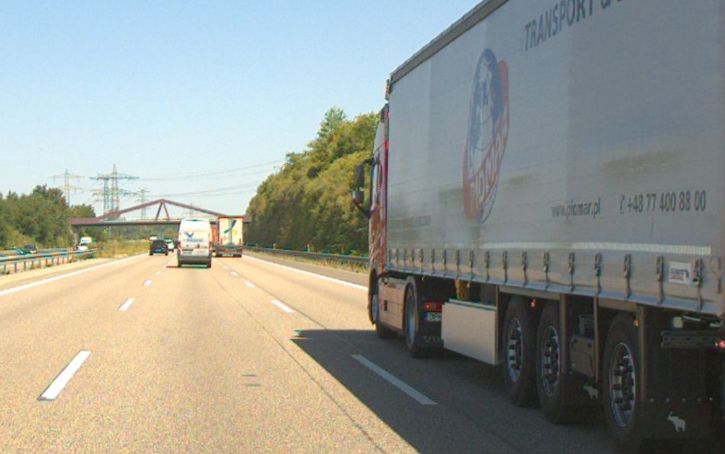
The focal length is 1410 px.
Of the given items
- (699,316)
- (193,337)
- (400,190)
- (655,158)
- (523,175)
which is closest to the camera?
(699,316)

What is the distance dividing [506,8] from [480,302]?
12.9 ft

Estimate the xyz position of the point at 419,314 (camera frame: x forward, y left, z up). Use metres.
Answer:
(19.38, -0.77, -1.13)

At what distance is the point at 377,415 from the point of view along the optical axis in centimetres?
1293

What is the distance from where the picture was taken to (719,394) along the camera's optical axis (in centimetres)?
909

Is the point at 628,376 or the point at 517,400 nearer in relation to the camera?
the point at 628,376

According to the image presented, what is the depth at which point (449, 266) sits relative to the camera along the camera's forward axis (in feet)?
56.1

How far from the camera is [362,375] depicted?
16.6 m

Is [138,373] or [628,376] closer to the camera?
[628,376]

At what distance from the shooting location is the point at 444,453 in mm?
10584

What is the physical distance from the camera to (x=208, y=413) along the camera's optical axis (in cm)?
1279

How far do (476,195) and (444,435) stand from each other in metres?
4.55

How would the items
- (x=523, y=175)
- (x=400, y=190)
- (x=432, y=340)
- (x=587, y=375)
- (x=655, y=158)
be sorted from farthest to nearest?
(x=400, y=190), (x=432, y=340), (x=523, y=175), (x=587, y=375), (x=655, y=158)

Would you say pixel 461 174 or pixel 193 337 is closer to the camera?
pixel 461 174

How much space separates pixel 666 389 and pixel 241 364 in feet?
28.9

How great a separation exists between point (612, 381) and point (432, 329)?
776 centimetres

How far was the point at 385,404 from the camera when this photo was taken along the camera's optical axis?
1389cm

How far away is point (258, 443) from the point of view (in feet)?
35.8

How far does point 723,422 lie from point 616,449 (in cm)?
206

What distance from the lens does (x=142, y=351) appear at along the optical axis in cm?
1963

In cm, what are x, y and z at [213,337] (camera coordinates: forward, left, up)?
(2269, 240, -170)

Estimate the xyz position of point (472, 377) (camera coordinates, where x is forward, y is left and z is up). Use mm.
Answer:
(16658, -1266, -1668)

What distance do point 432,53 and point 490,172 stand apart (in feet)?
12.4
